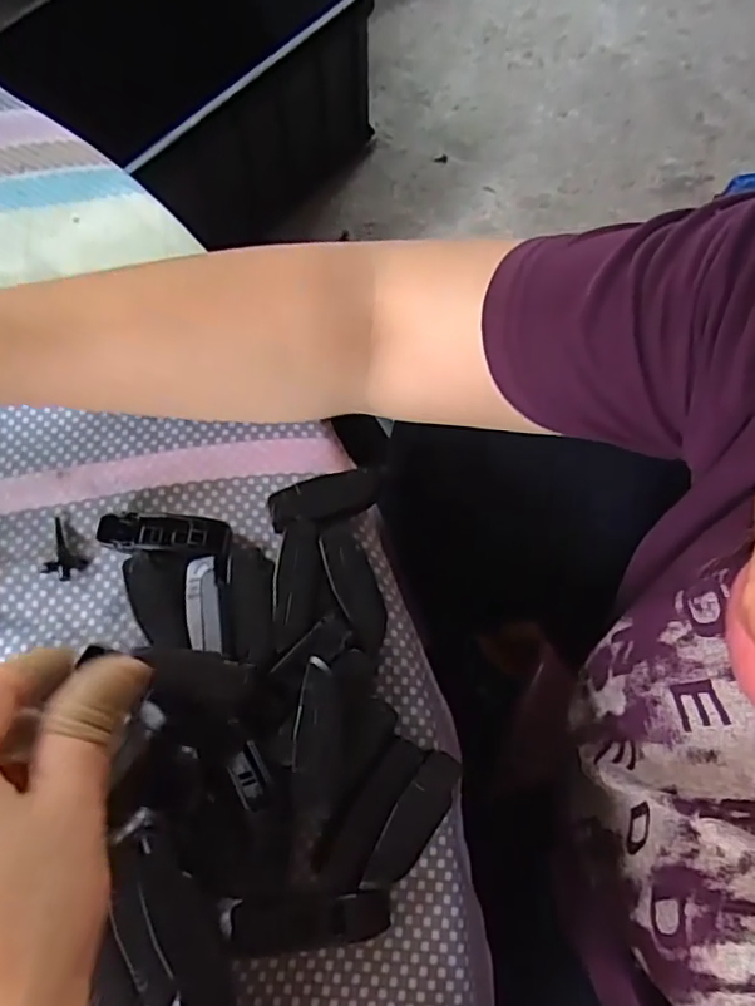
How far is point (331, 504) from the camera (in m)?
0.304
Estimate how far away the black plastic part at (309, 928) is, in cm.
24.9
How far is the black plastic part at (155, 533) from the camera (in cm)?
30.6
